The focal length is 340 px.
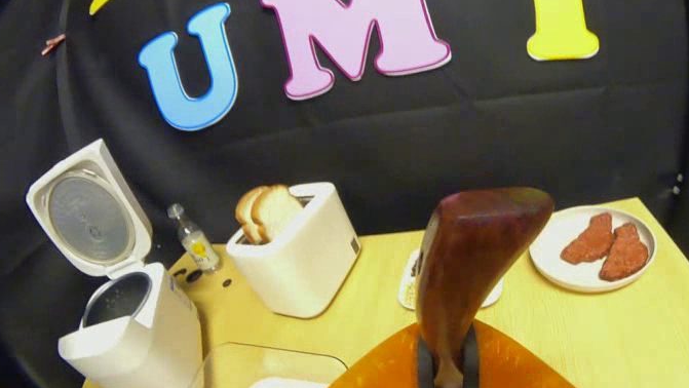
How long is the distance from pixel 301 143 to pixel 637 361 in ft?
2.461

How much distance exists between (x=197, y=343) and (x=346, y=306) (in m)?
0.279

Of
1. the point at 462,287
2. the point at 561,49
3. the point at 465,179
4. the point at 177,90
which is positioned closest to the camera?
the point at 462,287

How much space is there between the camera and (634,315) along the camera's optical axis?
25.6 centimetres

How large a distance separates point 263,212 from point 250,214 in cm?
2.6

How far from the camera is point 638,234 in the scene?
0.341 meters

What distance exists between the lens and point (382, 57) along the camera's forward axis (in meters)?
0.598

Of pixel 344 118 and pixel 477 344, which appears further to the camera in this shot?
pixel 344 118

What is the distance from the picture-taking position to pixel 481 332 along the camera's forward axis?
11.4 cm

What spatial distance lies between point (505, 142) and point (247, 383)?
2.211 ft

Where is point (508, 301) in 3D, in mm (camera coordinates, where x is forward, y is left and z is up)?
(384, -211, -170)

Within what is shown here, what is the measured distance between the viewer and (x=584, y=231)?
0.410 metres

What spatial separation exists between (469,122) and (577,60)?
272 millimetres

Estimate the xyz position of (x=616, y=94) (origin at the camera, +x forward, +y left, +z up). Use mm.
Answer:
(474, -540, 232)

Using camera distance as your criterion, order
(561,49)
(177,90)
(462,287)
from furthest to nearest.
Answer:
(177,90)
(561,49)
(462,287)

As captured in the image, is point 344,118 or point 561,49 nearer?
point 561,49

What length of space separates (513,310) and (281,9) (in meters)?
0.762

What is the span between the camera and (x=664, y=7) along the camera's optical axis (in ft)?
1.084

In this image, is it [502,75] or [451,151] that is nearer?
[502,75]

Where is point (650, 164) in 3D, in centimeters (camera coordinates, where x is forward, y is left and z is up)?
(50.9, -68.5, 6.8)

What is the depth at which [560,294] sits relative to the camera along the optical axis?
1.153 ft

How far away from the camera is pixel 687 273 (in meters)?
0.247

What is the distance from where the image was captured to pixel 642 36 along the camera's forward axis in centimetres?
39.0
